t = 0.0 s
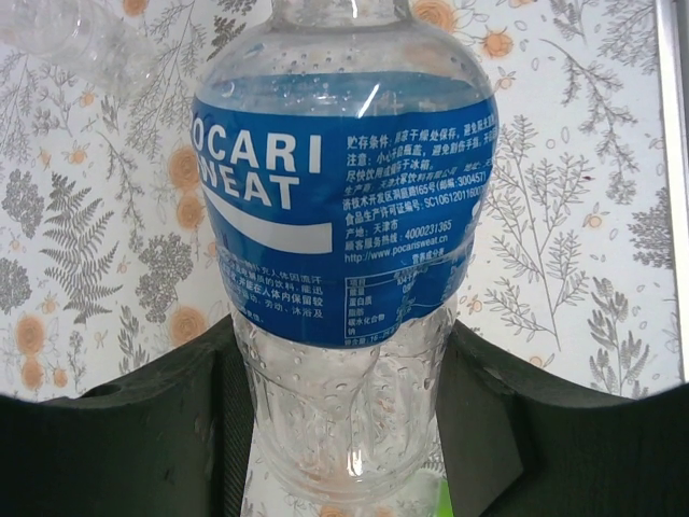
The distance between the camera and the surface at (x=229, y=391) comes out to 4.2 inches.
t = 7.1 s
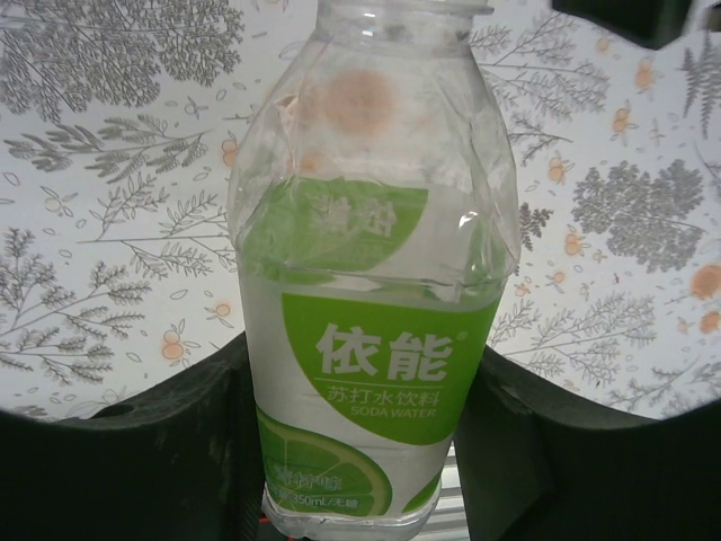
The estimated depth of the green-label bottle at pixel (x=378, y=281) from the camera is 3.5 inches.
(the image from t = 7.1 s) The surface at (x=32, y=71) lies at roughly 9.5 inches from the camera.
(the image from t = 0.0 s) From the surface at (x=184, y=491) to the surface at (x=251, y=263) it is 1.8 inches.
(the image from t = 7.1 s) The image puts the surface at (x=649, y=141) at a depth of 13.2 inches.
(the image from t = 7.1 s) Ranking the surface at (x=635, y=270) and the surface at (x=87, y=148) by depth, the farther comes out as the surface at (x=635, y=270).
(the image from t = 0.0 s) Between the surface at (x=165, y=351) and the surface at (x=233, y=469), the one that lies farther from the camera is the surface at (x=165, y=351).
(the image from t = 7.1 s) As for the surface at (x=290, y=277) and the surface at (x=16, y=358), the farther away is the surface at (x=16, y=358).
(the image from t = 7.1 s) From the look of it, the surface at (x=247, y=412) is 4.2 inches from the camera.
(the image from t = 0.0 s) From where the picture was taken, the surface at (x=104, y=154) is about 16.2 inches away.
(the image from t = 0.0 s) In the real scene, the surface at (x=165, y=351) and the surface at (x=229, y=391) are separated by 12.5 inches, point to point.
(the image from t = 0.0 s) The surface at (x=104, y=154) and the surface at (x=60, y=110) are 3.0 inches apart.
